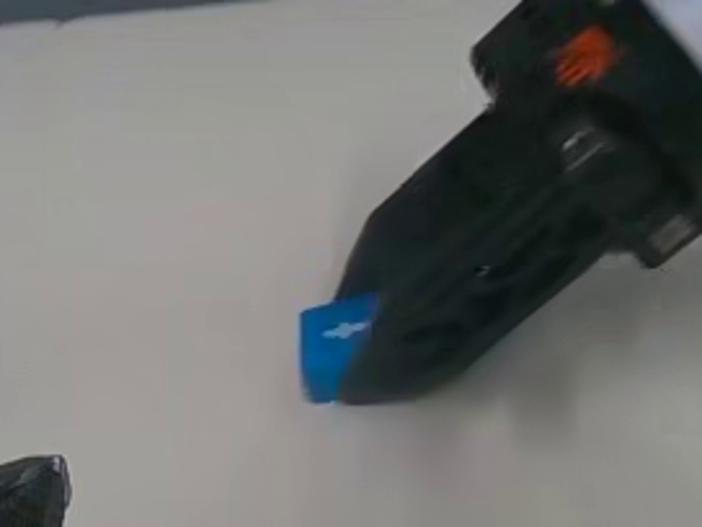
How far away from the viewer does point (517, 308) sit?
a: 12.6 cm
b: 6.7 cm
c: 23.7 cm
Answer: c: 23.7 cm
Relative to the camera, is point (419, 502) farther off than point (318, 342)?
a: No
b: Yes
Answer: a: No
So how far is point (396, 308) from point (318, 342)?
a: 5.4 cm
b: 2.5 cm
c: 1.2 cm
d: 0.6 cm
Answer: b: 2.5 cm
